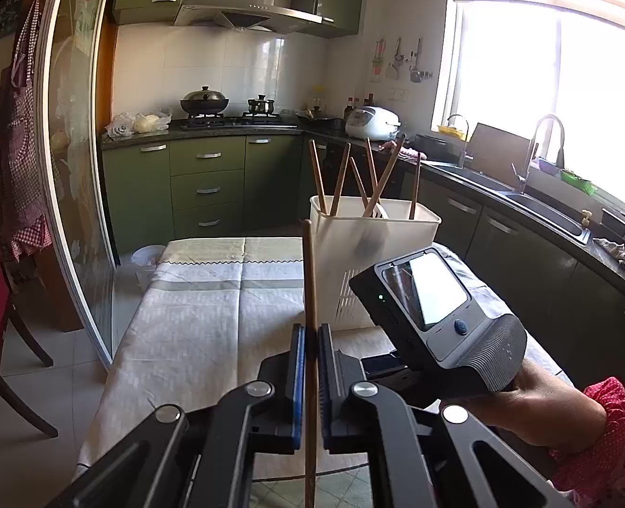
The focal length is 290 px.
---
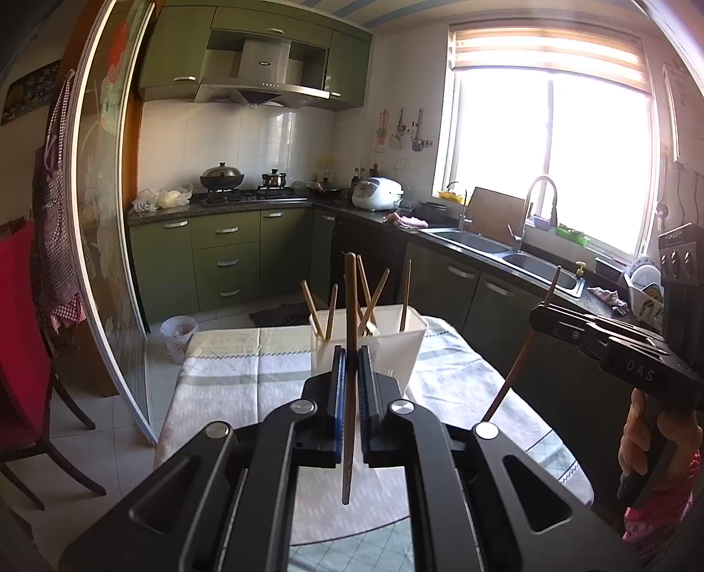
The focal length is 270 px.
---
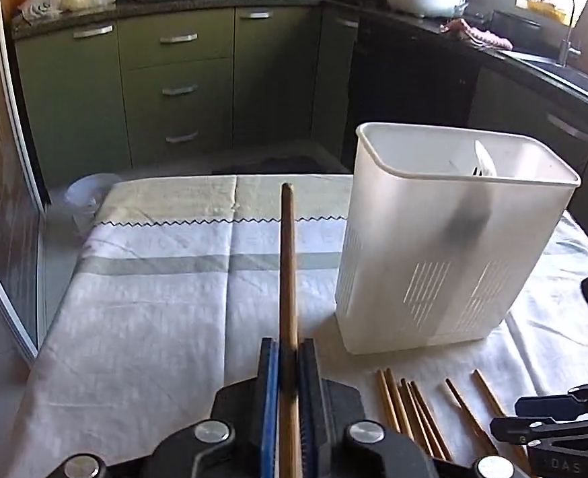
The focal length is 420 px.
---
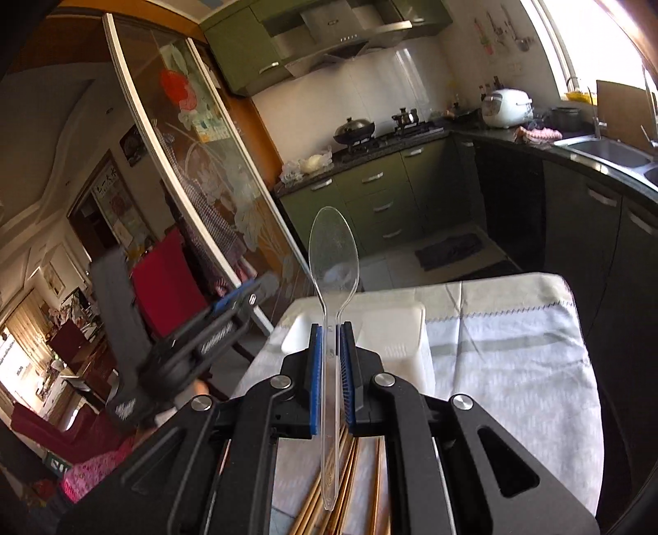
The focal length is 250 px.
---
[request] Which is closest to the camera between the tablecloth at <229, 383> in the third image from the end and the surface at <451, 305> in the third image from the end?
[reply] the tablecloth at <229, 383> in the third image from the end
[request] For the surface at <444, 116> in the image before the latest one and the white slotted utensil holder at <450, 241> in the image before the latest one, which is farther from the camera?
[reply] the surface at <444, 116> in the image before the latest one
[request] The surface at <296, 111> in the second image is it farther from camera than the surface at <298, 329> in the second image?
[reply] yes
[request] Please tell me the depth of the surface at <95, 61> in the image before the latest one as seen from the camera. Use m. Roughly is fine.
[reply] 1.34 metres
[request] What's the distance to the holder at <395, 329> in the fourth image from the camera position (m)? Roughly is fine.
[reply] 0.21 metres
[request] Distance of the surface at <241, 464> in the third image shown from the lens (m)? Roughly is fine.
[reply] 0.07 metres
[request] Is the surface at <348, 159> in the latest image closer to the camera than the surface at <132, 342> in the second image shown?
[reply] no
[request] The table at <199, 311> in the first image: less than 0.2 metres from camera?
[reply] no
